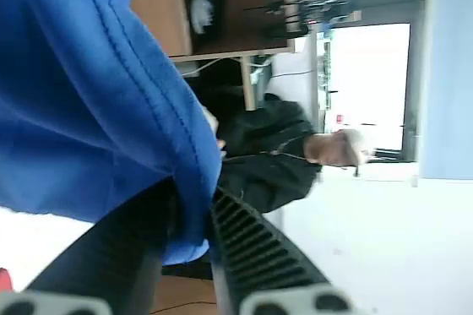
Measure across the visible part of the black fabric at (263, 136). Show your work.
True size ~ 42.5 cm
Edges: (225, 147), (309, 123)
Size in pixels = sqrt((309 - 225)**2 + (147 - 123)**2) = 87 px
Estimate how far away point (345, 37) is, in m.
2.56
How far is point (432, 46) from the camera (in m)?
2.42
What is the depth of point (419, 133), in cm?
261.9
